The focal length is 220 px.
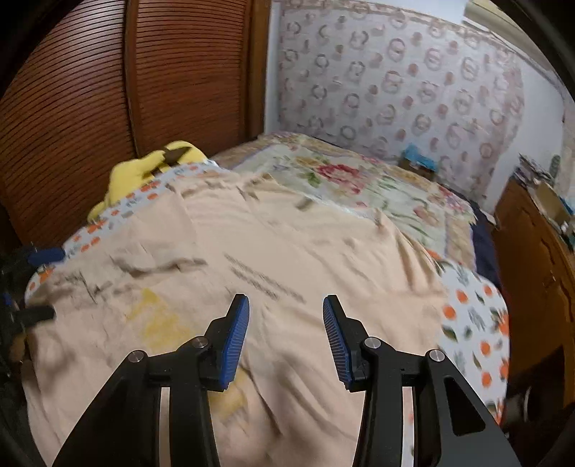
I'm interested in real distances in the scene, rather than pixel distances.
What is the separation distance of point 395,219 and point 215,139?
92.8cm

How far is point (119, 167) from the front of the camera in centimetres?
41.0

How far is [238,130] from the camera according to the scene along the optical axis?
1169mm

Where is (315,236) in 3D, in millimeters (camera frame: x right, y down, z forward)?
(34, -9, 267)

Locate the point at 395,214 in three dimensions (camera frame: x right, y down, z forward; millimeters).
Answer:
(380, -104, 721)

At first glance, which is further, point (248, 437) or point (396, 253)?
point (396, 253)

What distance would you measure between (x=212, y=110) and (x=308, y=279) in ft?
3.45

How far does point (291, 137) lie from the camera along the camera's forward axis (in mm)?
1212

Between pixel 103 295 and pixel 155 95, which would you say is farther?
pixel 155 95

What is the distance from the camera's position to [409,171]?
106.4 centimetres

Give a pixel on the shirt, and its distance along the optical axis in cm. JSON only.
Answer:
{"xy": [269, 286], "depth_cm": 21.5}

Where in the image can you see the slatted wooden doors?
[89, 107]

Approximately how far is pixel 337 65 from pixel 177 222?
190.1 centimetres

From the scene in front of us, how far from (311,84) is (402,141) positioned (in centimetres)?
90.8

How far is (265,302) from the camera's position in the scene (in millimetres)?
202

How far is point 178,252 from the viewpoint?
0.790ft

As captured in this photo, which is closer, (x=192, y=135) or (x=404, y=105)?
(x=192, y=135)

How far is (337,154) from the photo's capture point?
1.13m

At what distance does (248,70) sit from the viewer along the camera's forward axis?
0.95 m
